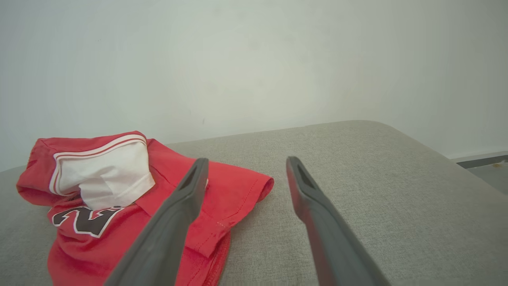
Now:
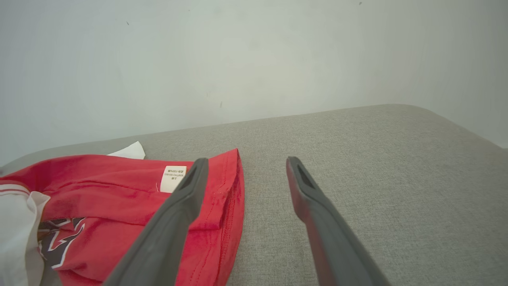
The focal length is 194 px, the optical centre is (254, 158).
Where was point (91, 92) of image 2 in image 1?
[73, 108]
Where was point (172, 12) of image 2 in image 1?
[155, 36]
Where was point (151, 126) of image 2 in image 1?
hidden
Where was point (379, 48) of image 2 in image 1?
[344, 70]
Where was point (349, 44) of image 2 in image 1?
[318, 67]
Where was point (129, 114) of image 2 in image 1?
[111, 130]
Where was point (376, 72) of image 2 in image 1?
[343, 91]
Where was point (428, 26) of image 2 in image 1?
[387, 51]
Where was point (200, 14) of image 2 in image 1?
[181, 38]
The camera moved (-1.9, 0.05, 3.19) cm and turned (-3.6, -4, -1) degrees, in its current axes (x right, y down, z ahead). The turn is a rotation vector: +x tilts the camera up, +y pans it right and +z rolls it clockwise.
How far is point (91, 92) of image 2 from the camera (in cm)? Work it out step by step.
In image 1: (73, 108)
Lens distortion: too large to triangulate
Estimated depth ≈ 58.4 cm
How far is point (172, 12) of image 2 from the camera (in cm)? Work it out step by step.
In image 1: (155, 36)
Lens distortion: small
Without the rotation = (155, 36) rotated by (3.6, 4, 1) degrees = (170, 21)
Parallax in y = 21 - 12 = 9 px, too small to triangulate
Estimated depth ≈ 47.6 cm
